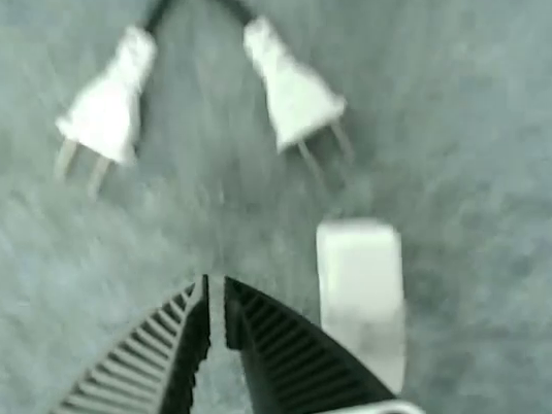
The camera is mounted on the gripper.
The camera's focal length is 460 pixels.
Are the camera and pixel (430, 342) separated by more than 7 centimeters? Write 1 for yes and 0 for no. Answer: 1
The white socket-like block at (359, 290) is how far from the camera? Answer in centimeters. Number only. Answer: 14.4
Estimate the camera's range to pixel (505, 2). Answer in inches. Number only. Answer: 6.5
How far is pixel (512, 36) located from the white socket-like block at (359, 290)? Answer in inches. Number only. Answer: 4.1
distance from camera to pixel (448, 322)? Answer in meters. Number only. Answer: 0.163
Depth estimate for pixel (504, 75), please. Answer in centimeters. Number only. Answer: 16.4
